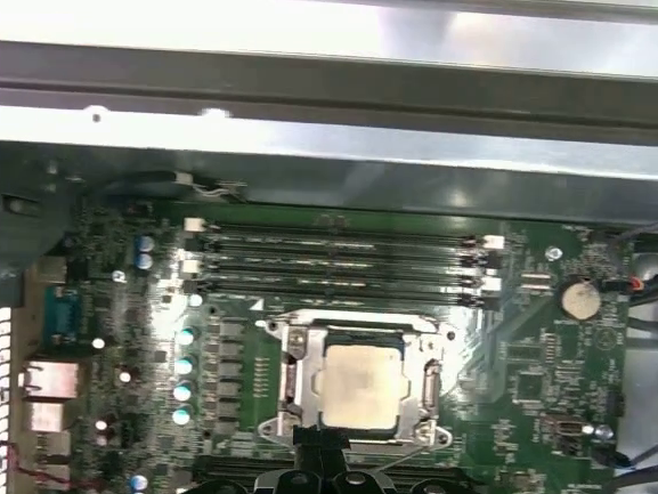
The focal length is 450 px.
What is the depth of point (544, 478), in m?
0.25
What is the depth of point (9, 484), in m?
0.21
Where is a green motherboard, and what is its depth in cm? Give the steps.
Location: (185, 309)
Edges: (77, 366), (621, 369)
Span in the image = sqrt((621 - 77)^2 + (369 - 366)^2) = 544 px
Physical span ≈ 28.6 cm
Distance from the camera = focal length * physical span / span in the image = 450 * 28.6 / 544 = 23.7 cm
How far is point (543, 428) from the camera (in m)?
0.24
